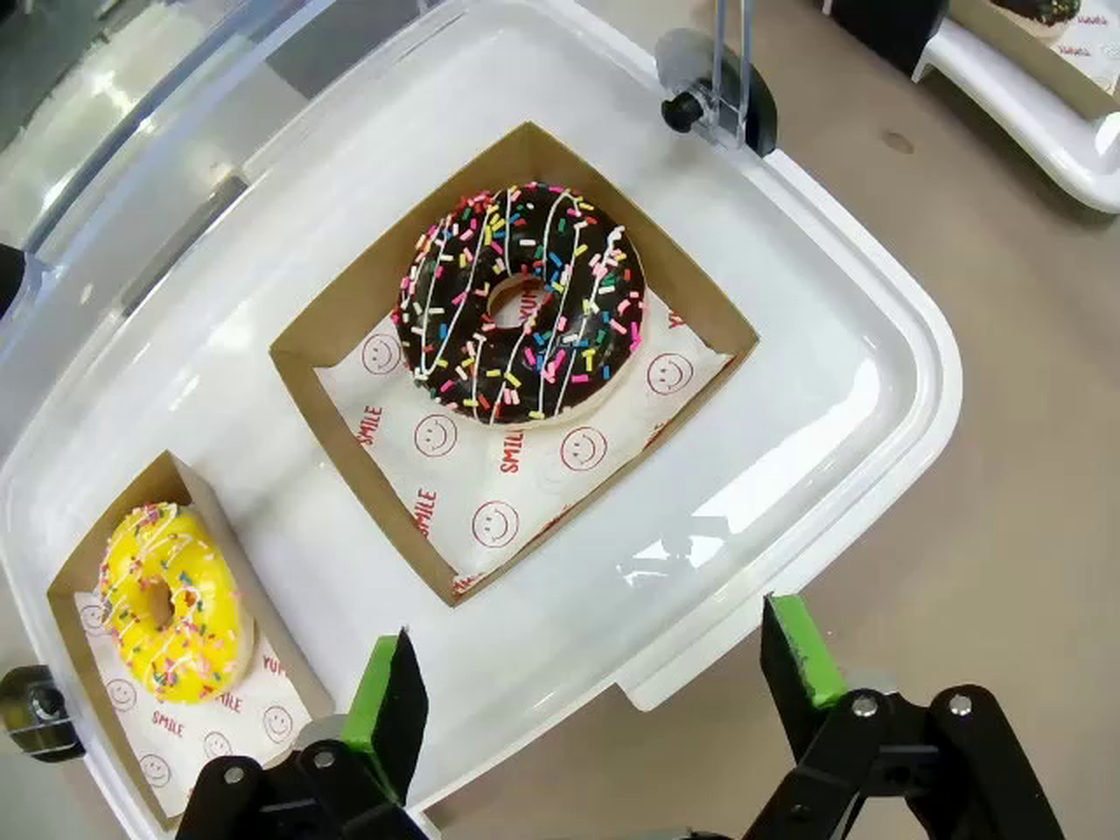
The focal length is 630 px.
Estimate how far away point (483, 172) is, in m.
0.239
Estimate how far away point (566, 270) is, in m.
0.215
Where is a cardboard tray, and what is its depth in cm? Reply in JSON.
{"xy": [1001, 25], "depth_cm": 21.2}
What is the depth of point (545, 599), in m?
0.237
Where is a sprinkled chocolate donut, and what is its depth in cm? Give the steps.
Pixel: (487, 371)
Edge pixels: (401, 339), (640, 269)
Apparent span = sqrt((640 - 401)**2 + (339 - 269)**2) = 249 px
Actual span ~ 8.9 cm
Depth = focal length * actual span / apparent span = 630 * 8.9 / 249 = 22.5 cm
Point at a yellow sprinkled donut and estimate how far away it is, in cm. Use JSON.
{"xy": [177, 620], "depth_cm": 22.8}
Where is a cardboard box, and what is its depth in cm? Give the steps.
Pixel: (359, 298)
Edge pixels: (350, 486), (655, 226)
Apparent span = sqrt((655 - 350)**2 + (486 - 226)**2) = 401 px
Actual span ~ 14.9 cm
Depth = focal length * actual span / apparent span = 630 * 14.9 / 401 = 23.4 cm
